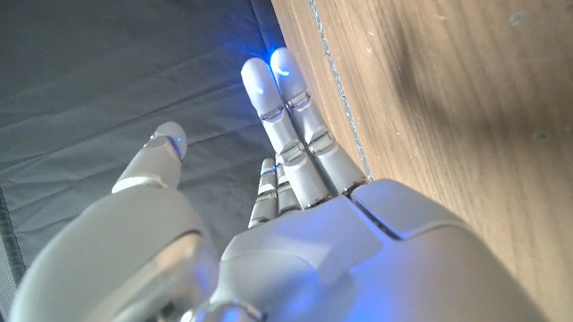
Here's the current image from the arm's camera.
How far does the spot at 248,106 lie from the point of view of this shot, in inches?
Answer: 20.3 in.
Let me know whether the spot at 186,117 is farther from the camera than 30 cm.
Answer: Yep.
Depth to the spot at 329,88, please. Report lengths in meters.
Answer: 0.315 m.
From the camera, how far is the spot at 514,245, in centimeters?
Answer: 10.9 cm.
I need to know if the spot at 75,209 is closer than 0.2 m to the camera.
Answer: Nope.
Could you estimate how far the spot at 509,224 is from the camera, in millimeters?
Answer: 107 mm.
